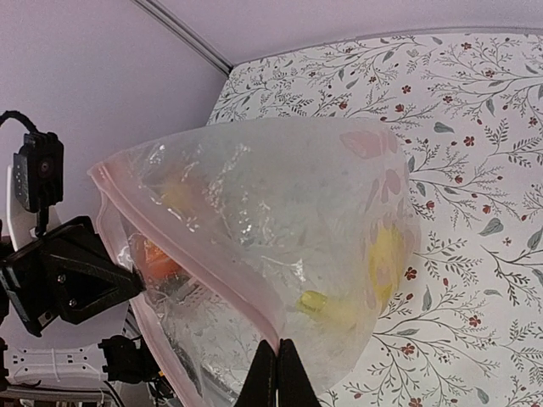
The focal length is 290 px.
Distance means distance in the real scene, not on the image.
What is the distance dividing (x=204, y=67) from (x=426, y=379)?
0.870m

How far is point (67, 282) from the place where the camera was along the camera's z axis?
0.549 feet

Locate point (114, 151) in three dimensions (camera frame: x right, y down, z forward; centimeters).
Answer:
(-37.4, -12.0, 60.6)

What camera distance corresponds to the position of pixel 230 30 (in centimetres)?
63.8

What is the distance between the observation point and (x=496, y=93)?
318 millimetres

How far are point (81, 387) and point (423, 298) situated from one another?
0.831m

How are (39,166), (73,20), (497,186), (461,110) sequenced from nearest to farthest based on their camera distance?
(39,166) < (497,186) < (461,110) < (73,20)

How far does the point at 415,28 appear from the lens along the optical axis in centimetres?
44.0

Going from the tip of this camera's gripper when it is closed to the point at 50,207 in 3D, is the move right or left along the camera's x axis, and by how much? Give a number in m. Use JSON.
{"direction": "left", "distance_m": 0.176}

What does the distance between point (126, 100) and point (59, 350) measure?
0.563m

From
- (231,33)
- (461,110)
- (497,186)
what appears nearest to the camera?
(497,186)

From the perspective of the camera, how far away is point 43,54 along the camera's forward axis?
428mm

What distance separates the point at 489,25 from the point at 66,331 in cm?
112.5

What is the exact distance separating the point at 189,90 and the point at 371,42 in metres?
0.492

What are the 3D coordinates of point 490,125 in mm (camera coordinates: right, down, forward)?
(305, -107, 315)

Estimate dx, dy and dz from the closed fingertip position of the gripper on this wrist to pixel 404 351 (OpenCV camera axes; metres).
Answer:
(0.160, 0.131, 0.205)

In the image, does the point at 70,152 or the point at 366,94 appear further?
the point at 70,152

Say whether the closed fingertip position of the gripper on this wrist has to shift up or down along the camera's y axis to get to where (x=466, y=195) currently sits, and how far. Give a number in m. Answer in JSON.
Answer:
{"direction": "up", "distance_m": 0.061}

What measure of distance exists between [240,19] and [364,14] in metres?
0.293

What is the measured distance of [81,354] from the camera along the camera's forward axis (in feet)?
1.268

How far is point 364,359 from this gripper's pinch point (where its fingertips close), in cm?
29.8

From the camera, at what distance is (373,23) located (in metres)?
0.481

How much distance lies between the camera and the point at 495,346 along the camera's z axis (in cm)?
23.3

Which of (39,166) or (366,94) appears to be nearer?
(39,166)

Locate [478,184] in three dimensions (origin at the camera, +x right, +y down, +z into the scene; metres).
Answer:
(0.266, -0.023, 0.308)

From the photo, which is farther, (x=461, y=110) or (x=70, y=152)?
(x=70, y=152)

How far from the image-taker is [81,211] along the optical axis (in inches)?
22.07
